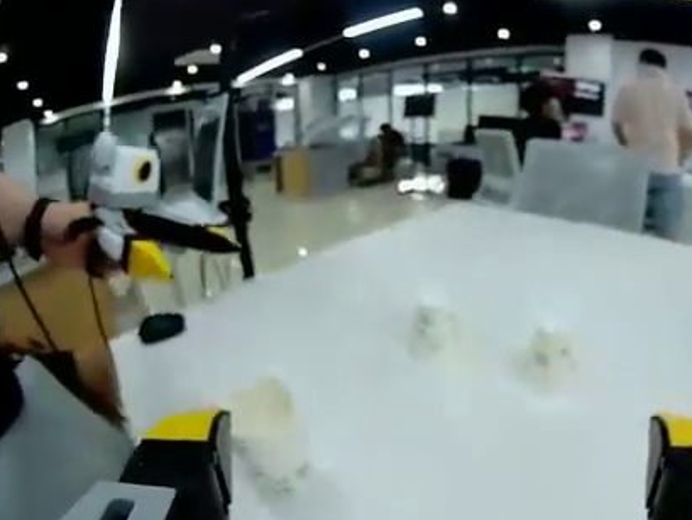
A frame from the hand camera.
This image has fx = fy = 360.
Query: between the spot at (330,222) and the spot at (276,336) which is further from camera
Answer in a sentence.
Result: The spot at (330,222) is the more distant one.
Query: Is the spot at (186,87) nearer than 11 meters to the camera or not? Write 1 for yes and 0 for no.
Result: 1
Query: What is the distance between the camera and the spot at (408,222)? Answer in a sentence.
Result: Its depth is about 1.08 meters.
